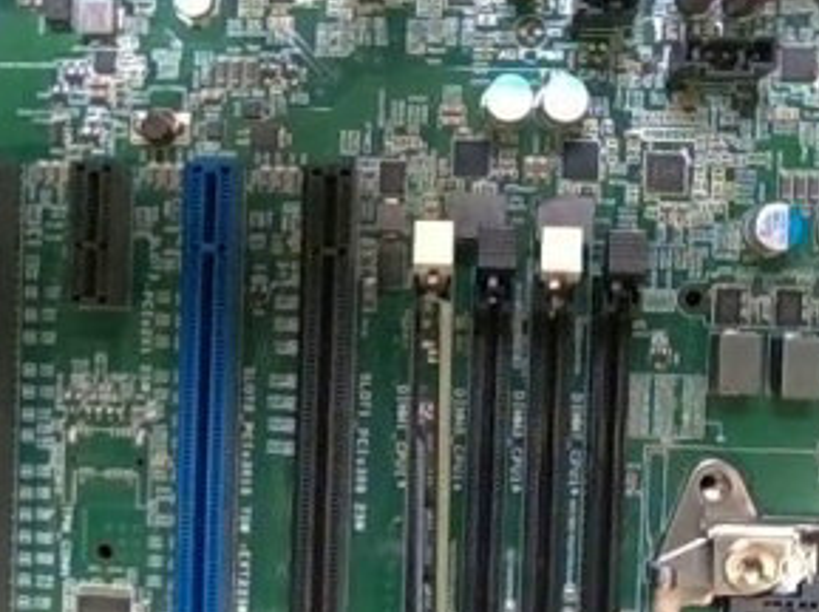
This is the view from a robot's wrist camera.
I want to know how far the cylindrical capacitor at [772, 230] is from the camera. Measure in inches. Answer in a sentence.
The cylindrical capacitor at [772, 230] is at a depth of 7.3 inches.
